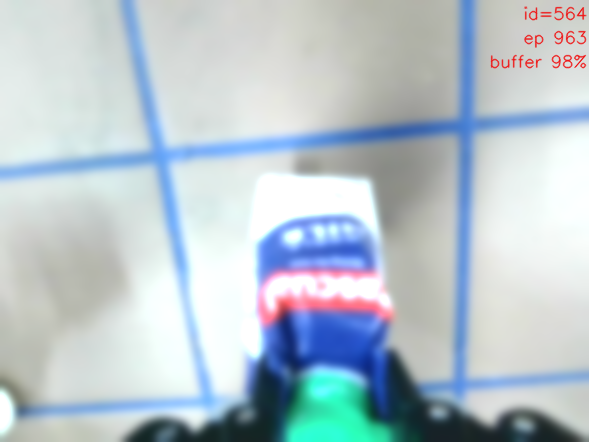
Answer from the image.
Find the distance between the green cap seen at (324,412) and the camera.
About 13.3 centimetres
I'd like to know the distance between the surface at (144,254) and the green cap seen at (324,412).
About 26.8 centimetres
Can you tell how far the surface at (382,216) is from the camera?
About 34.4 centimetres
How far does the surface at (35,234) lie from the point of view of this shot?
About 35.9 centimetres
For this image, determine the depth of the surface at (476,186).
About 33.4 centimetres
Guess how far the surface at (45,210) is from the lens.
About 35.2 centimetres
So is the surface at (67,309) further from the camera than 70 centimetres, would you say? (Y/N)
N
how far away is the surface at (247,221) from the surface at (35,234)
About 18.0 centimetres
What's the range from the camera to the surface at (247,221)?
About 34.9 centimetres
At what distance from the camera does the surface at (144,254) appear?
About 36.2 centimetres
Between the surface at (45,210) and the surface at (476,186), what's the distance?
About 34.8 centimetres
